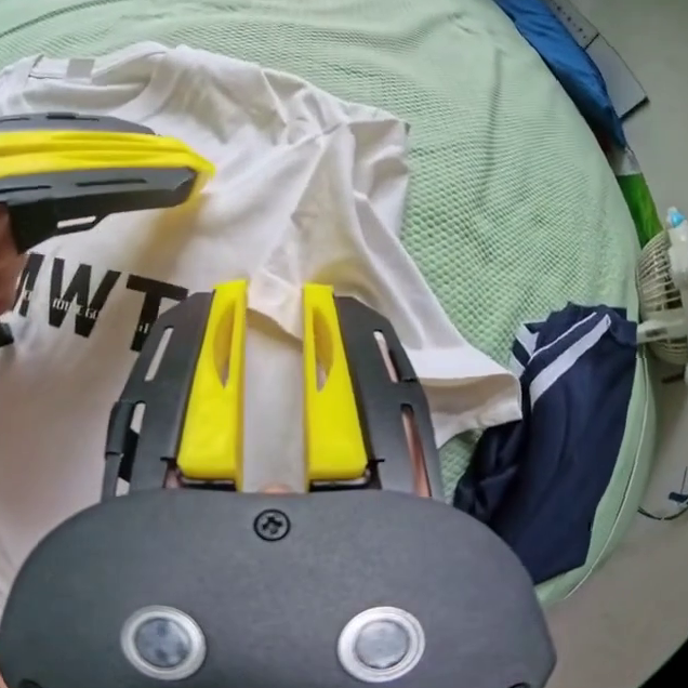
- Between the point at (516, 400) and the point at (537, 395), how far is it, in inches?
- ~0.7 inches
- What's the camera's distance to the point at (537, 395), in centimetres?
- Maybe 22.6 centimetres.
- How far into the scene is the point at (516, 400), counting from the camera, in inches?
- The depth is 9.3 inches.
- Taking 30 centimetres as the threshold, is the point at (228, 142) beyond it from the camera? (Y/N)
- N
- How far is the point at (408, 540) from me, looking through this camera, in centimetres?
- Around 5.1 centimetres.
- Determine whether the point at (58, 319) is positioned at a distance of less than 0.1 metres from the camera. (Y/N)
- N
